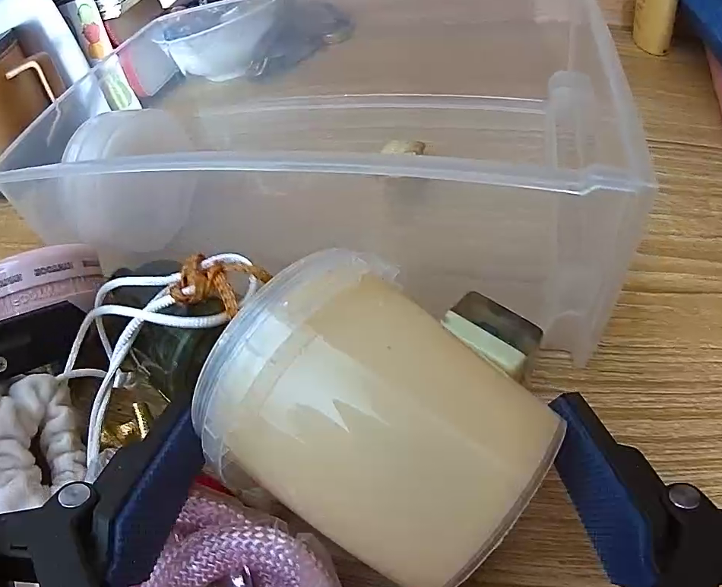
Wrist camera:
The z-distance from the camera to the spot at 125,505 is 6.9 centimeters.
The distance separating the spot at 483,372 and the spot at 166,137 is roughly 17.1 centimeters.
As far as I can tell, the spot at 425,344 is 9.5 centimeters from the camera.
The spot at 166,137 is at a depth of 19.0 centimeters.
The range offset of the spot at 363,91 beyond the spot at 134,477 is 18.3 centimeters.
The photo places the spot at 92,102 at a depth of 21.7 centimeters.
